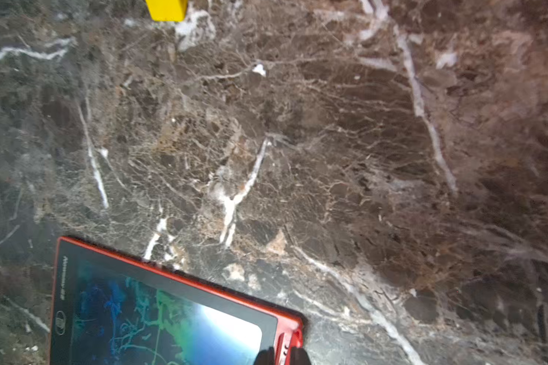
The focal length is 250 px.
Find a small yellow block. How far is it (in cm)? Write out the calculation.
Pixel: (169, 9)
Opposite edges: (148, 7), (186, 7)
Size in the image = 186 - 148 = 38 px
Actual size ~ 2.5 cm
Distance from the camera = focal length * actual size / size in the image = 250 * 2.5 / 38 = 16.4 cm
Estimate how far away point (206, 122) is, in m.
0.17
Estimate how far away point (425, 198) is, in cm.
13.1
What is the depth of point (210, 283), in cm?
17.6
